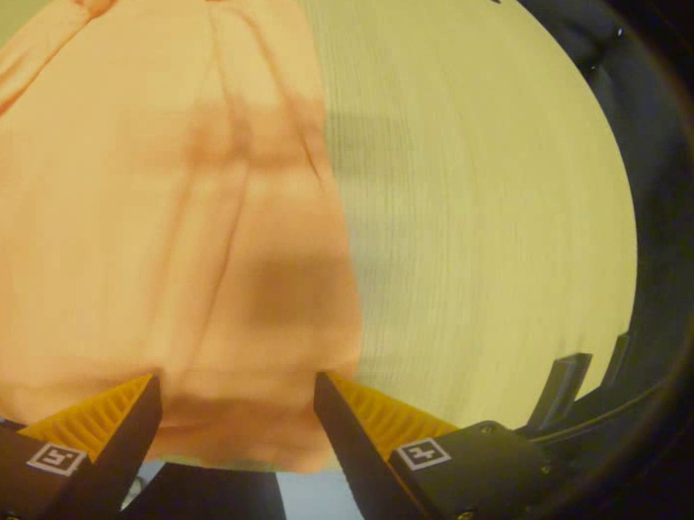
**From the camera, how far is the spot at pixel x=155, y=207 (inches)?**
5.1 inches or so.

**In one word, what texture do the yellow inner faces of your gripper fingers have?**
Ridged

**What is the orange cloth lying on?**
A pale yellowish tabletop

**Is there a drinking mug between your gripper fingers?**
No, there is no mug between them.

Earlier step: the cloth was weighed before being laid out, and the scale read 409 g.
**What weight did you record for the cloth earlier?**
409 g

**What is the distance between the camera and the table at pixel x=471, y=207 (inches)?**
It's about 7.3 inches away.

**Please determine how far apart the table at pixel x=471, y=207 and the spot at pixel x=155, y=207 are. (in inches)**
~7.1 inches

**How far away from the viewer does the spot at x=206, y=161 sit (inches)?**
Estimated at 5.5 inches.

